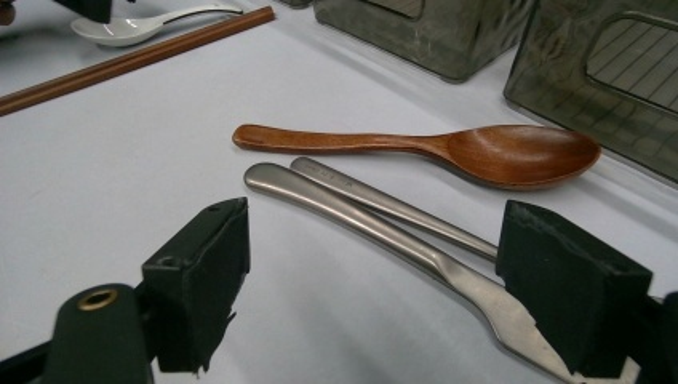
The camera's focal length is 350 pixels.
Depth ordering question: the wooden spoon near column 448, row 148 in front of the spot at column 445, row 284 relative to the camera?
no
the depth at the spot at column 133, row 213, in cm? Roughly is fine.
~18cm
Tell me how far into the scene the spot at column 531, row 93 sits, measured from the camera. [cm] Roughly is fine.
~19cm
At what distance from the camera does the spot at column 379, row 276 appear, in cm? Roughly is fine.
~14cm
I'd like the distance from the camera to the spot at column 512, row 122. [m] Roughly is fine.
~0.19m
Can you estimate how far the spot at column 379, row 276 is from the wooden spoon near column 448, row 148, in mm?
~73mm
